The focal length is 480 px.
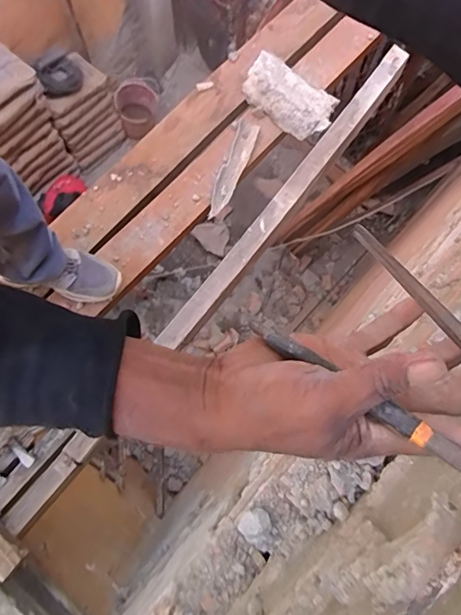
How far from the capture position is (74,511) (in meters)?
1.59

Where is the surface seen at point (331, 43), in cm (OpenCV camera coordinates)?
(28.8, -75.1, 136.2)

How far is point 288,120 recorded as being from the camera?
4.156 feet

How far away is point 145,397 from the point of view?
286 millimetres

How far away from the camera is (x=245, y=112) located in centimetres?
129.0

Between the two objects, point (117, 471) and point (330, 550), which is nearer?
point (330, 550)

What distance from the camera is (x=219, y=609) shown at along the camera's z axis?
33.40 inches

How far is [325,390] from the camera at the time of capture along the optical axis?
244 mm

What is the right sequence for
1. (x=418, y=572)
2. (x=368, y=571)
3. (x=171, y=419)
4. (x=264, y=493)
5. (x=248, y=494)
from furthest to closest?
(x=248, y=494) → (x=264, y=493) → (x=368, y=571) → (x=418, y=572) → (x=171, y=419)

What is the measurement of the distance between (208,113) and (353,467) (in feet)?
3.20

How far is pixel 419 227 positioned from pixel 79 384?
1.74m

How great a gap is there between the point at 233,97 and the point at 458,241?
2.281 feet

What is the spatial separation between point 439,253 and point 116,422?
1048 mm

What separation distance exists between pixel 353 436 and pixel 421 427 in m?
0.03

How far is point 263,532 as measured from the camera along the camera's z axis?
2.684ft

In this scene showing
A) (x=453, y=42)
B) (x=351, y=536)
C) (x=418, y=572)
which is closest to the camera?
(x=453, y=42)

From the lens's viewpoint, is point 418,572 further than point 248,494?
No

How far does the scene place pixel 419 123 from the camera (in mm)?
2021

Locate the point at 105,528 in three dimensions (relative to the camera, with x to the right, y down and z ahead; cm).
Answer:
(-43.5, 76.7, 166.1)

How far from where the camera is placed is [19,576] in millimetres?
1102

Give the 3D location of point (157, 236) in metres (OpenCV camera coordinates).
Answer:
(-0.183, -0.178, 1.197)

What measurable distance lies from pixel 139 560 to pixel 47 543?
1.560 ft

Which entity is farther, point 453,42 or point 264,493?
point 264,493
